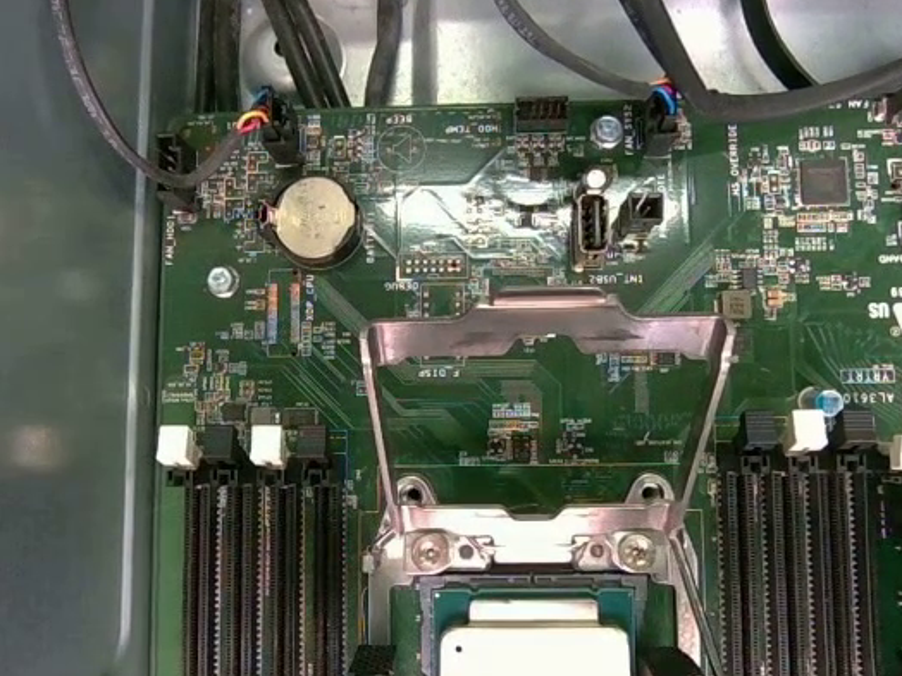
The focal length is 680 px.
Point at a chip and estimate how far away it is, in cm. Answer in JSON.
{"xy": [821, 176], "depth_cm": 16.3}
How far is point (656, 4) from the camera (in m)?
0.123
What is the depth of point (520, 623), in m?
0.150
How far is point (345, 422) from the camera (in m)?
0.163
